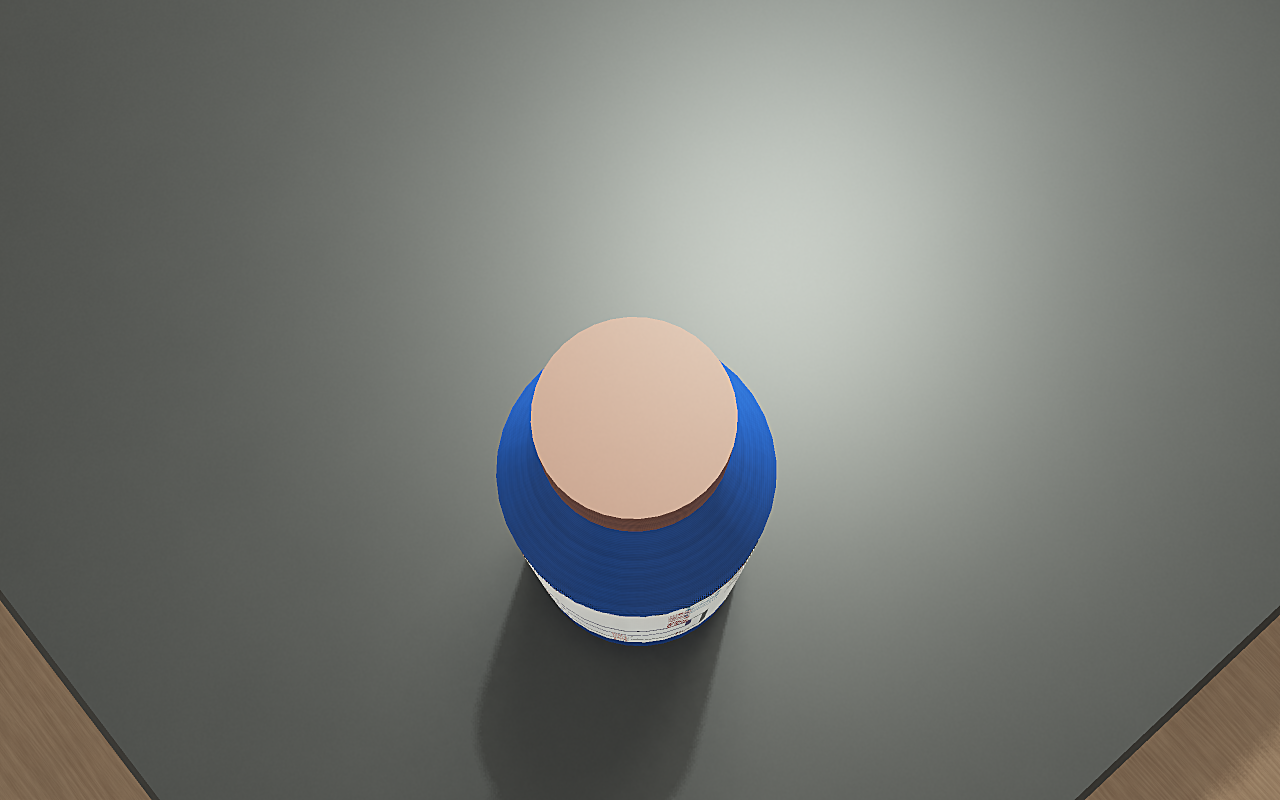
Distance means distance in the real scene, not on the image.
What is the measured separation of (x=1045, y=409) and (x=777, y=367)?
6.5cm

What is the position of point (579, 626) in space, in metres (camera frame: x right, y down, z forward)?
(-0.014, 0.053, 0.342)

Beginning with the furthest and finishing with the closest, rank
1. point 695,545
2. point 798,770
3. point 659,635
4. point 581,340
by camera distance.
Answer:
point 798,770, point 659,635, point 695,545, point 581,340

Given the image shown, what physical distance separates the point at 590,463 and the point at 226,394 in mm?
173

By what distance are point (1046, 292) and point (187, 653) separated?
0.733 ft

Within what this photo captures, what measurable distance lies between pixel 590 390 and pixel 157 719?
18.0 cm

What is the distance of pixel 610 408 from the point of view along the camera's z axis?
213 mm

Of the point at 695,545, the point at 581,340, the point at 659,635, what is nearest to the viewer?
the point at 581,340

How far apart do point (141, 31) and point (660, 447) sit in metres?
0.235

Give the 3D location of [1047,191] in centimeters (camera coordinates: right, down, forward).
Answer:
(10.2, -5.2, 36.7)

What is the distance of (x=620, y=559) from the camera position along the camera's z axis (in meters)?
0.234

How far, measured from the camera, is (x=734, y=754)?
33.7 centimetres

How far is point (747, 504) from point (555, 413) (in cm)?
4.5

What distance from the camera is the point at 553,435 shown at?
21.2cm

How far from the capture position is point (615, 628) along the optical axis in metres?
0.294

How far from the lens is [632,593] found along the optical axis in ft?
0.799

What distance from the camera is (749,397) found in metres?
0.253

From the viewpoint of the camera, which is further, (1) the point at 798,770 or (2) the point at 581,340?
(1) the point at 798,770

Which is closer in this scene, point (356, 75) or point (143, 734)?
point (143, 734)

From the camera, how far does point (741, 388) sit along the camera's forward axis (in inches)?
9.95

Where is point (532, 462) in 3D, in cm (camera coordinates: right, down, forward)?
(-1.7, 1.0, 23.5)

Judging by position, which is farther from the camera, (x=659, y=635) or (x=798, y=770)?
(x=798, y=770)

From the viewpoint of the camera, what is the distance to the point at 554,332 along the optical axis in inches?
14.15
